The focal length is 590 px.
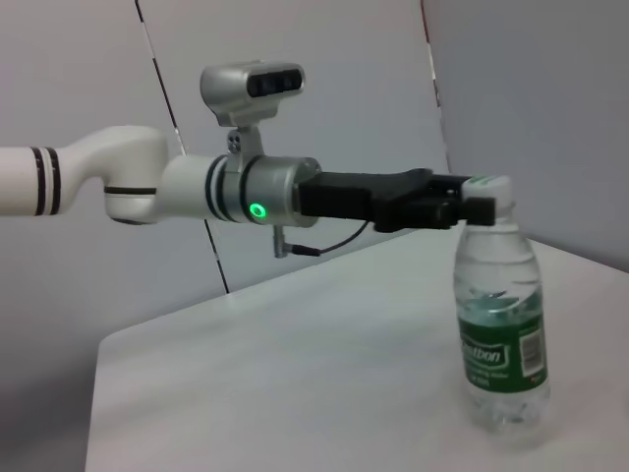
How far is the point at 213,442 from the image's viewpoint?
0.545 metres

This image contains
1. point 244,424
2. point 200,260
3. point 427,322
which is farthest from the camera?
point 200,260

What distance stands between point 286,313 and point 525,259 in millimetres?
424

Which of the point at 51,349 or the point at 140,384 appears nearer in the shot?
the point at 140,384

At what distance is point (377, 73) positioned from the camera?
904mm

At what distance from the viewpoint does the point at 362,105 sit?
90.8 centimetres

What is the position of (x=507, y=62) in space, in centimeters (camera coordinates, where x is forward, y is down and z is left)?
(75.9, -22.2, -23.6)

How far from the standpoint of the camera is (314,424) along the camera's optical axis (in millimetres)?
534

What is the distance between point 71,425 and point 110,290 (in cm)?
21.1

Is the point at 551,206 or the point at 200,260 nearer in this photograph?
the point at 551,206

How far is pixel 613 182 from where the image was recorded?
661 millimetres

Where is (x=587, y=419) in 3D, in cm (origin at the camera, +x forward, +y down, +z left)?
(45.9, 13.9, -20.3)

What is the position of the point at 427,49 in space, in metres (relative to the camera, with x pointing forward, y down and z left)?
(0.922, -0.290, -0.163)

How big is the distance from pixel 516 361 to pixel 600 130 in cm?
34.7

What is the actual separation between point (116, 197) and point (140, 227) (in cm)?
34.5

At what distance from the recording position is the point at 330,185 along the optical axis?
0.448m

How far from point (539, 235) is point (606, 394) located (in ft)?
1.206

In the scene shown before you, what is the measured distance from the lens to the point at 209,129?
84.2cm

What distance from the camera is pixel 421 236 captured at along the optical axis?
95.6 centimetres

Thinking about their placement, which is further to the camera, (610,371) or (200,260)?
(200,260)

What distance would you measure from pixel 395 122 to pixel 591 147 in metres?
0.328

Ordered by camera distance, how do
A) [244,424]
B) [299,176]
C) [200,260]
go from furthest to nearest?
[200,260] > [244,424] > [299,176]

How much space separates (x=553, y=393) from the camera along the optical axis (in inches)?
19.61
